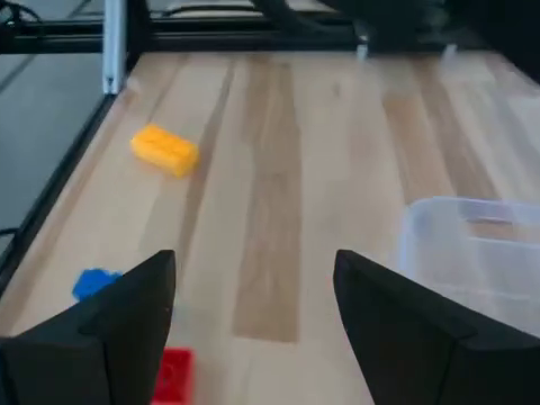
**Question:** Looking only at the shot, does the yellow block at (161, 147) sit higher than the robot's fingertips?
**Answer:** yes

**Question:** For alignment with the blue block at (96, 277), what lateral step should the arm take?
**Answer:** 99 millimetres left

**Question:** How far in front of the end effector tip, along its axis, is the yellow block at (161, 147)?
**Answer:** roughly 258 millimetres

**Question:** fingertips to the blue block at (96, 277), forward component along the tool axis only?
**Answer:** roughly 125 millimetres

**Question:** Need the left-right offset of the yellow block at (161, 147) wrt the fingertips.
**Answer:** 70 millimetres left

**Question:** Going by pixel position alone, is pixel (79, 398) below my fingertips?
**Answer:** yes

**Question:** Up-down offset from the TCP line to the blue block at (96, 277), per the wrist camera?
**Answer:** 83 millimetres down

